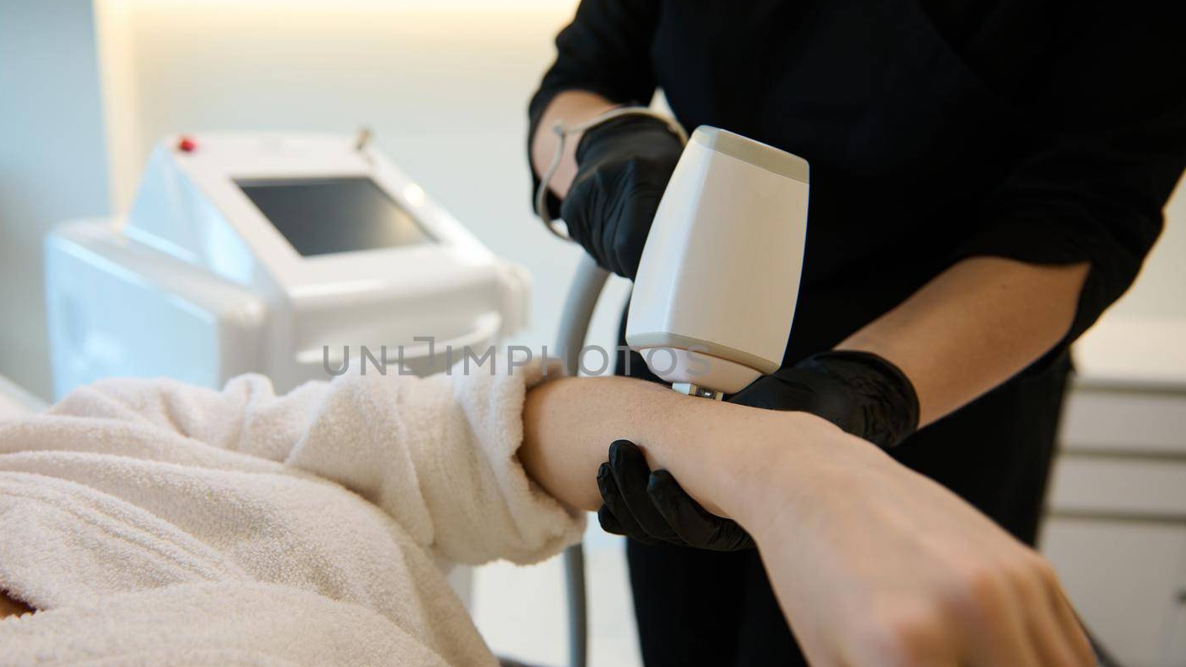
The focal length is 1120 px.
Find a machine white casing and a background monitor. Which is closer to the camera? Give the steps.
Machine white casing: pixel (260, 283), depth ≈ 96.5 cm
Background monitor: pixel (334, 214), depth ≈ 109.6 cm
Compare the depths: 96.5 < 109.6
Answer: machine white casing
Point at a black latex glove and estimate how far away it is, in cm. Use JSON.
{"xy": [788, 388], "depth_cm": 66.6}
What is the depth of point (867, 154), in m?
0.823
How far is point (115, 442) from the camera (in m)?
0.719
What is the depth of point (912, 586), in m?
0.488
